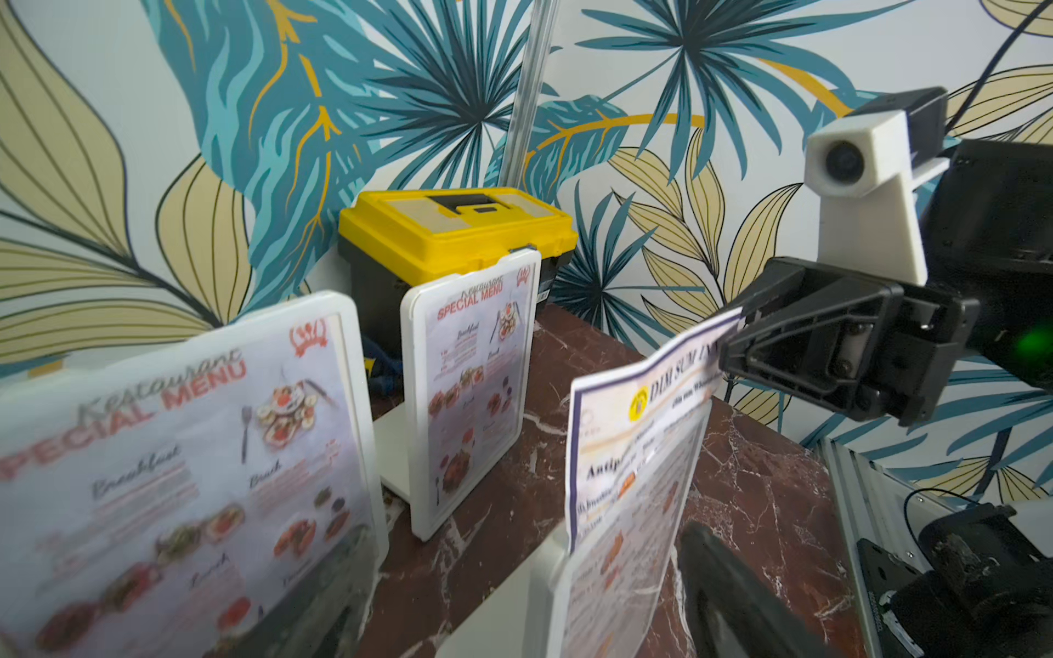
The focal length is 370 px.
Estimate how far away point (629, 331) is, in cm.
78.1
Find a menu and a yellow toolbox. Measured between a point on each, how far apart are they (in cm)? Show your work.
Menu: at (638, 405), depth ~ 13.9 cm
Yellow toolbox: at (418, 236), depth ~ 40.2 cm
Offset across the image ~ 19.9 cm
Depth offset = 40.2 - 13.9 = 26.3 cm
Distance = sqrt(offset across the image**2 + depth offset**2) = sqrt(19.9**2 + 26.3**2) = 33.0 cm
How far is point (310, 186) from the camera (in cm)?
46.5
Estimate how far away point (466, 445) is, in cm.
34.9
